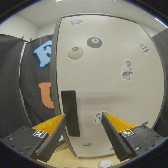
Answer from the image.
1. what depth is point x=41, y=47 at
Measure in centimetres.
74.1 cm.
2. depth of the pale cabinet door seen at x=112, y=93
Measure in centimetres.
17.0 cm.
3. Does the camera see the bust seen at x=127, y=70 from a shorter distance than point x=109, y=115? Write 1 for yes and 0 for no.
0
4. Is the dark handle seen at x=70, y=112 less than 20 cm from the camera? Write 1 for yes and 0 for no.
1
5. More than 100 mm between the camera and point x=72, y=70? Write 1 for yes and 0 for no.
1
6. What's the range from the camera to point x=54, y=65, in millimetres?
175 mm.
